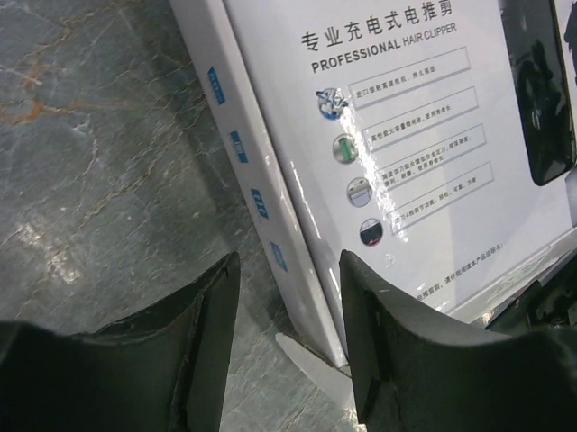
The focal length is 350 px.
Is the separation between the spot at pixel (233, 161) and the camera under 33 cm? yes
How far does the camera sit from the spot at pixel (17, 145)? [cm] 15.7 cm
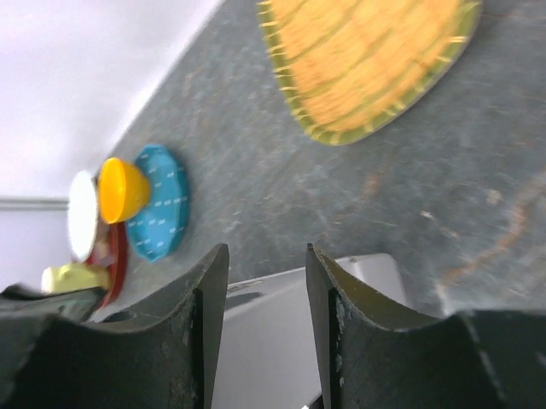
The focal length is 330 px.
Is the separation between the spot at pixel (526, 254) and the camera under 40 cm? yes
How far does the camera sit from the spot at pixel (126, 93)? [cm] 62.8 cm
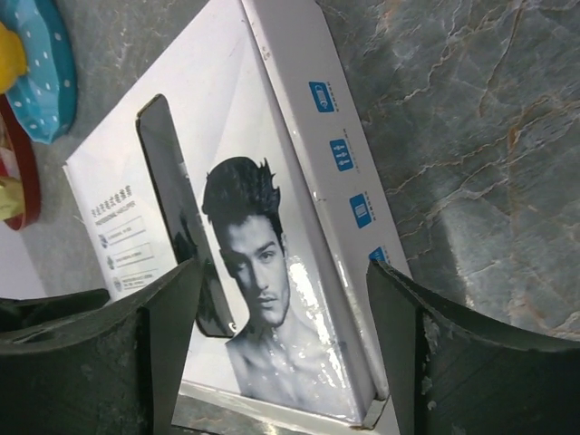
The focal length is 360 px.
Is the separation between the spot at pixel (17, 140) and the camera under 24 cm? no
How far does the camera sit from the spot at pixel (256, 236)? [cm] 18.0 cm
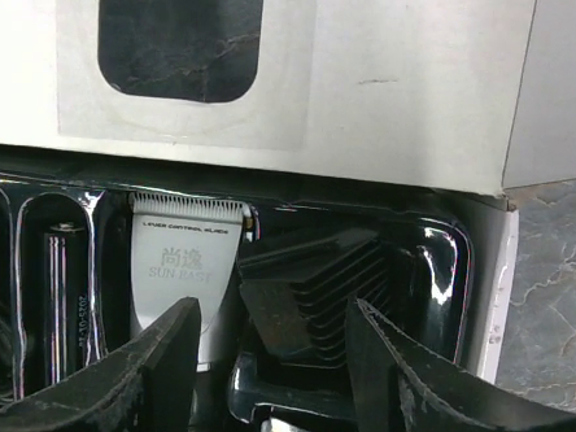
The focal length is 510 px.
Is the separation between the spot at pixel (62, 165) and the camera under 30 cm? yes
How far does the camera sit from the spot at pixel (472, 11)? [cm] 13.4 cm
